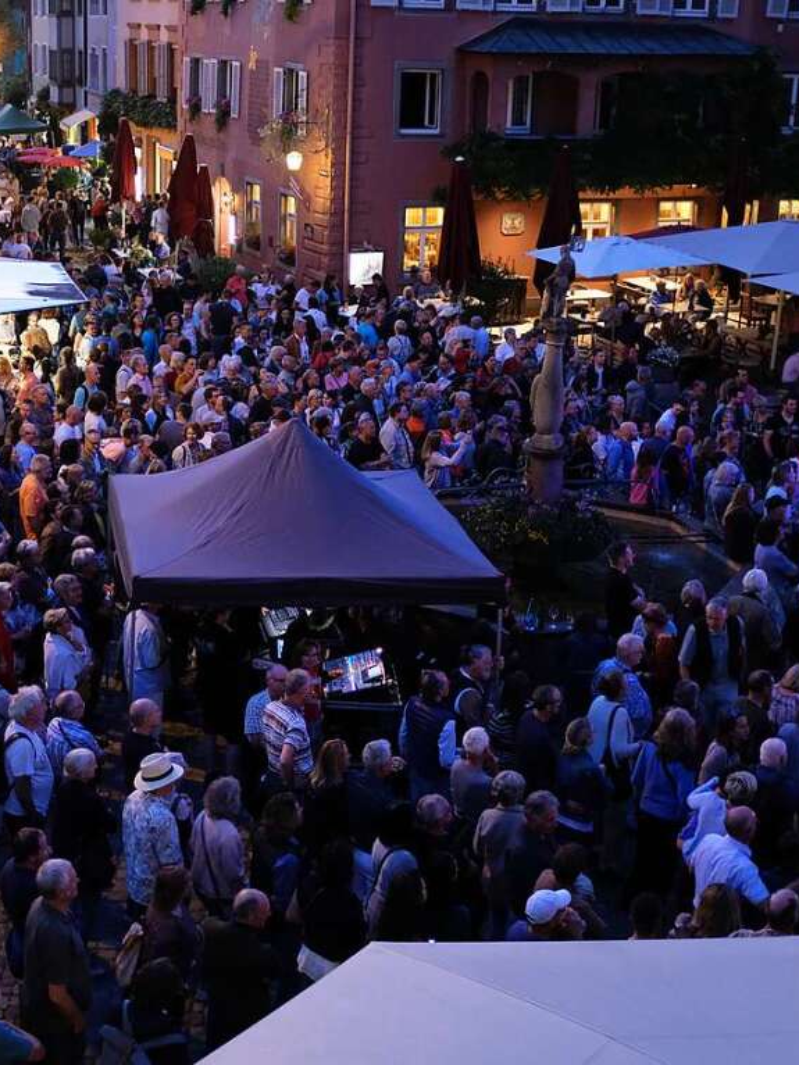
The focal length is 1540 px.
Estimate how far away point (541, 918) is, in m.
6.63
